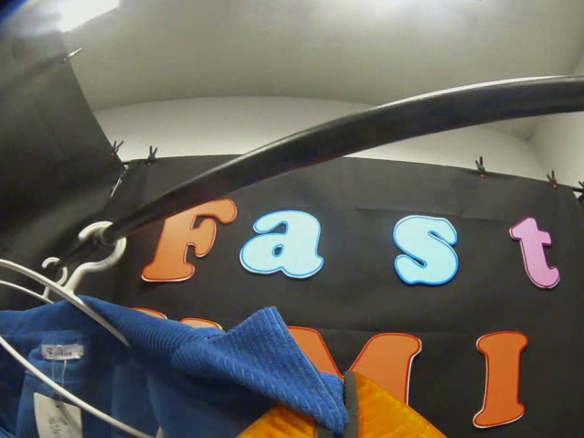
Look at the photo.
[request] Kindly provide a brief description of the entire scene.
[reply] The photograph looks upward at garments on hangers beneath a dark, curved bar. Behind them, a black backdrop held up by clips displays large colourful cut-out letters, with a pale wall and ceiling above.
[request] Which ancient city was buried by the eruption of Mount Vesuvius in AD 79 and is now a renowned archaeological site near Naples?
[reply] Pompeii
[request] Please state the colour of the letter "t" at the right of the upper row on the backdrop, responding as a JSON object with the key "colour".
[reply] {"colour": "pink"}
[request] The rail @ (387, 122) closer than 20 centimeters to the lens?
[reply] yes
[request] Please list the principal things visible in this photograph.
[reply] Garments, hangers, a dark bar, cut-out letters, a black backdrop, clips
